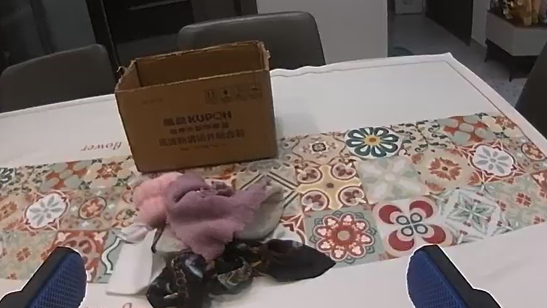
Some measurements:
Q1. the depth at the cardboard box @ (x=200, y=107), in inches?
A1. about 22.4 in

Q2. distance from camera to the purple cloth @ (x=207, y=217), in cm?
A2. about 44.9 cm

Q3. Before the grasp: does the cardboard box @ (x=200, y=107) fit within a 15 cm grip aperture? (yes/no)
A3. no

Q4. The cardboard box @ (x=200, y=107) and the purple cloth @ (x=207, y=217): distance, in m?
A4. about 0.181 m

